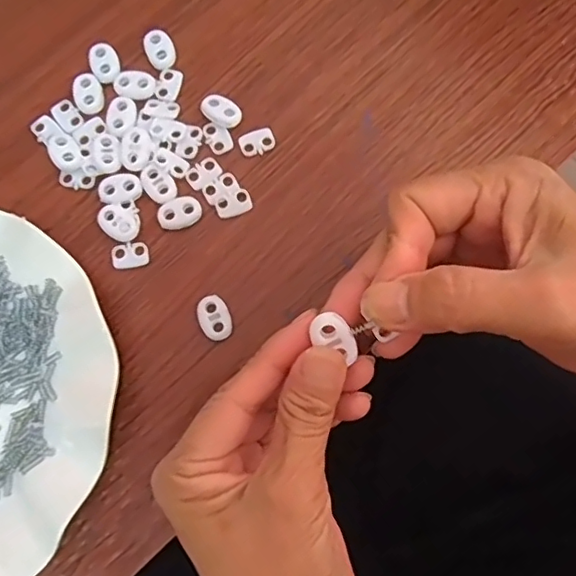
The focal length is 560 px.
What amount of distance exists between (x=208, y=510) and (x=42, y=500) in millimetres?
99

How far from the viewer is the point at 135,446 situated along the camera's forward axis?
0.275m

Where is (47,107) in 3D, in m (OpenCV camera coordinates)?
(-0.131, -0.098, 0.306)

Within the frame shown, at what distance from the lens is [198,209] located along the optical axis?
29.3cm

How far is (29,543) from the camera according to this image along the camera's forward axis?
0.248 m

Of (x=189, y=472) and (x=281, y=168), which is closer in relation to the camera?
(x=189, y=472)

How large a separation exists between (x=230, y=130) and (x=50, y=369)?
0.504 feet

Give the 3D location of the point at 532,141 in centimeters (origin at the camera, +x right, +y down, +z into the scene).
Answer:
(13.2, -7.9, 30.3)

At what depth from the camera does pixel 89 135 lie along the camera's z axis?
0.994ft

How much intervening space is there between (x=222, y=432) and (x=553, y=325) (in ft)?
0.397

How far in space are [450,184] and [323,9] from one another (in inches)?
6.65

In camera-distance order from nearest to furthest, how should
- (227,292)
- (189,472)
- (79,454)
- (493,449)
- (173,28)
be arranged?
(189,472) < (79,454) < (227,292) < (173,28) < (493,449)

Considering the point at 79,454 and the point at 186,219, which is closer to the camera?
the point at 79,454

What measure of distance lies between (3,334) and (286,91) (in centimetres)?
19.3

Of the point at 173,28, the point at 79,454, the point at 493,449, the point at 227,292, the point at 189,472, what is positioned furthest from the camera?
the point at 493,449

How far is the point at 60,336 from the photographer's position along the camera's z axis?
10.55 inches

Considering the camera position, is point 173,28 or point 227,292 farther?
point 173,28

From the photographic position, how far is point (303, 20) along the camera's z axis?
0.316m

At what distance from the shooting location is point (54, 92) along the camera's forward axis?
1.010ft

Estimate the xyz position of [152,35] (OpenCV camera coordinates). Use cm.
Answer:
(-7.5, -13.9, 30.9)

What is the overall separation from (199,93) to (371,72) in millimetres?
96

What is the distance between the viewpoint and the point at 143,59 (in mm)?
308

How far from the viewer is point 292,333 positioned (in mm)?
213
